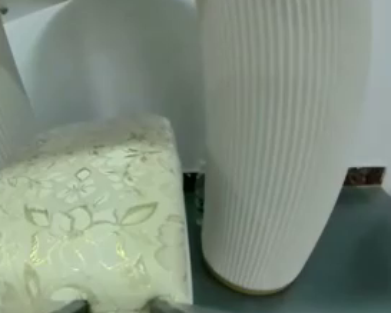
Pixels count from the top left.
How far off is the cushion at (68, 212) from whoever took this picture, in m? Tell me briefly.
The depth of the cushion at (68, 212) is 0.116 m.
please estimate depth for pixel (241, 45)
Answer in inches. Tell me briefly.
In camera coordinates, pixel (241, 45) has a depth of 11.3 in.
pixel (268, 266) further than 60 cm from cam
No.
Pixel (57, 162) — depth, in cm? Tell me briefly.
Relative to the camera, pixel (57, 162) sits at a depth of 15.7 cm.
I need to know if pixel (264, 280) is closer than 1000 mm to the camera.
Yes.
